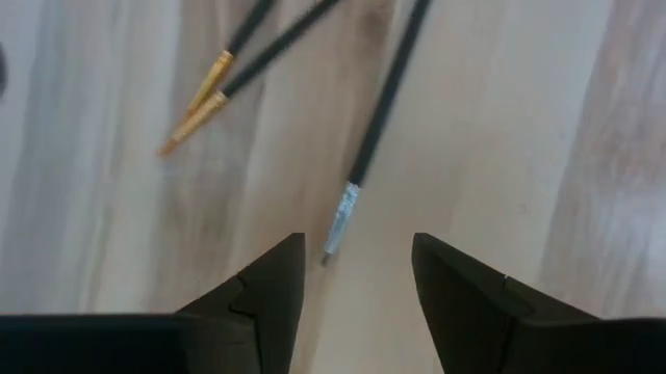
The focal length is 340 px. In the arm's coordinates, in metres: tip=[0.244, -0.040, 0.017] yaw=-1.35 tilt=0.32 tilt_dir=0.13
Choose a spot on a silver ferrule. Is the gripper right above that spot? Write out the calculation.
Silver ferrule: at (341, 216)
Going straight down, the gripper lands at: (357, 233)
Gap right in the picture ≈ -0.006 m
Gap up in the picture ≈ 0.008 m
Picture right, in the arm's axes = (cos(yaw), sin(yaw)) = (cos(-1.35), sin(-1.35)) = (0.219, -0.976)
Picture up, in the arm's axes = (-sin(yaw), cos(yaw)) = (0.976, 0.219)
Move = gap right × picture right + gap up × picture up = -0.006 × (0.219, -0.976) + 0.008 × (0.976, 0.219) = (0.006, 0.008) m
Target = tip + move = (0.244, -0.040) + (0.006, 0.008) = (0.250, -0.032) m
Distance to move = √(0.006² + 0.008²) = 0.010 m
Lined up (within 0.02 m)? 0.010 < 0.02, so yes
